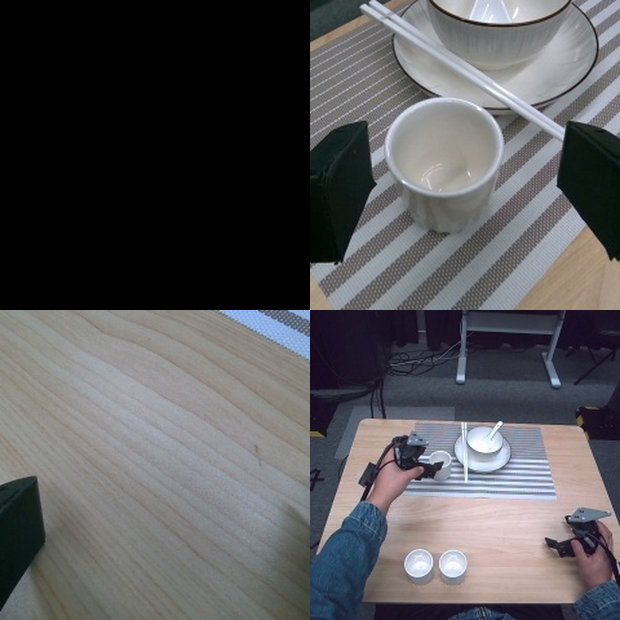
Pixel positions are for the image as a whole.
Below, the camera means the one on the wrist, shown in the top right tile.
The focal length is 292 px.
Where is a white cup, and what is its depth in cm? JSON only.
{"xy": [444, 159], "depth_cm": 22.2}
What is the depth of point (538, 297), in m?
0.176
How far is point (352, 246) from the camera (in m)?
0.197
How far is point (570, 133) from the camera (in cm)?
10.0
